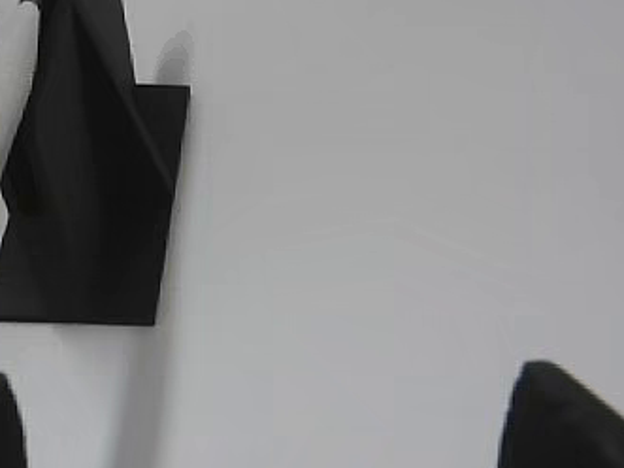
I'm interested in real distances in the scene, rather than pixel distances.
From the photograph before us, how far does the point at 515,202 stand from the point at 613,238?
1.93 inches

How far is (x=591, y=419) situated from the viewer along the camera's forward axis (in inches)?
4.00

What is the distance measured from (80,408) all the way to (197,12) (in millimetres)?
267

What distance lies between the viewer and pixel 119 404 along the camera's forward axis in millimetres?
390

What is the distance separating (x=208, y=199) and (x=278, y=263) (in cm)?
5.4

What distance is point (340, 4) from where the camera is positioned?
56.2 cm

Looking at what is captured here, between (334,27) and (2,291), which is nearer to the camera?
(2,291)

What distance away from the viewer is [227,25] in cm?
54.7

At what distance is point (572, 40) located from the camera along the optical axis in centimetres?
54.6

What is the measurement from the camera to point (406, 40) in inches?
21.35

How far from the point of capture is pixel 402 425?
1.272ft

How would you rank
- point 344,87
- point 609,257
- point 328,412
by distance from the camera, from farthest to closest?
point 344,87 > point 609,257 > point 328,412

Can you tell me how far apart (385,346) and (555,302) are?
0.271 feet

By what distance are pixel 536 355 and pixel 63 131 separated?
223mm

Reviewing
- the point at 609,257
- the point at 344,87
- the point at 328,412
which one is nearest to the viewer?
the point at 328,412

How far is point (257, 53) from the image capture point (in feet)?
1.747

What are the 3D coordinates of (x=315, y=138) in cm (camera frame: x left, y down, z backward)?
(-0.2, -5.0, -49.1)

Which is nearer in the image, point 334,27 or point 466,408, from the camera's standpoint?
point 466,408

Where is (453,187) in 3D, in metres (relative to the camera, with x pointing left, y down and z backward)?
(-0.071, -0.023, -0.472)

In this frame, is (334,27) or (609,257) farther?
(334,27)

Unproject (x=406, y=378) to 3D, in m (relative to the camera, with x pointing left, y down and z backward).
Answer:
(-0.041, 0.063, -0.402)

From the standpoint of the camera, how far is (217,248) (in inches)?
17.47

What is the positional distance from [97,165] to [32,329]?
7.9 cm
